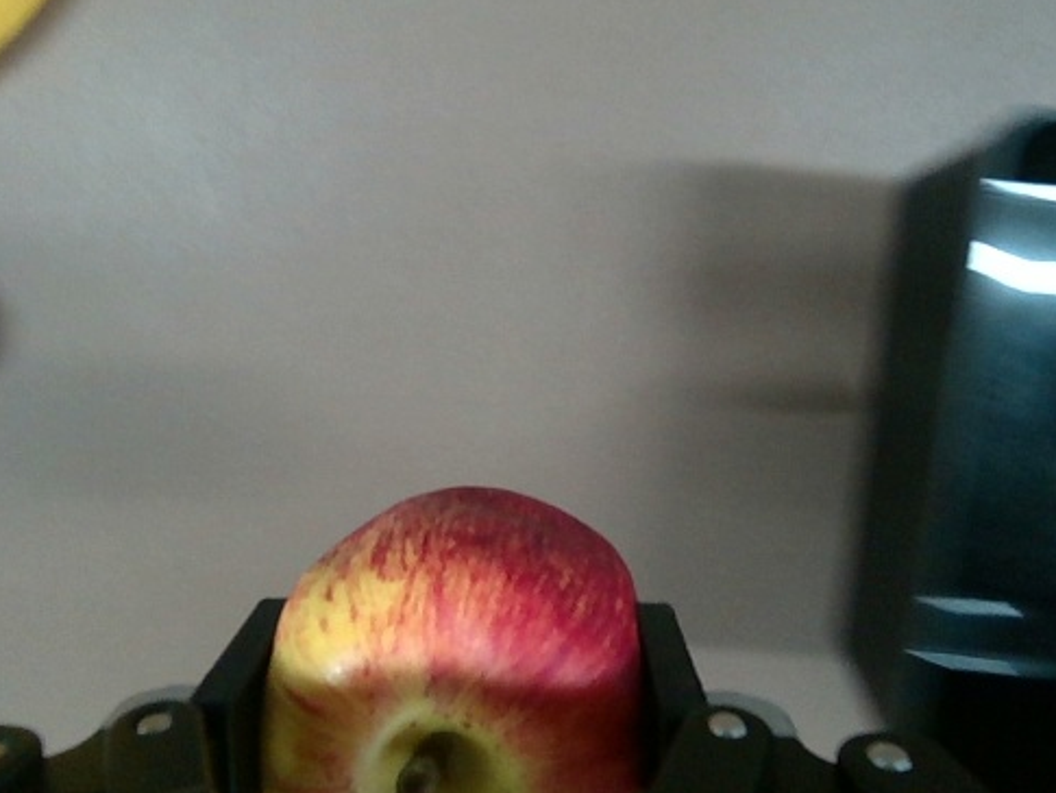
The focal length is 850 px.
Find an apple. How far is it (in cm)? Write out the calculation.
Pixel: (453, 704)
Edge pixels: (271, 675), (641, 675)
Apparent size = 641 - 271 = 370 px
Physical size ~ 5.7 cm
Depth = focal length * physical size / apparent size = 850 * 5.7 / 370 = 13.1 cm
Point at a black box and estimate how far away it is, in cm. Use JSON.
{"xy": [1028, 611], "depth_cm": 44.5}
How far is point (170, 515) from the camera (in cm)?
46.0
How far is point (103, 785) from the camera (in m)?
0.10
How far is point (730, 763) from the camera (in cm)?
10.5
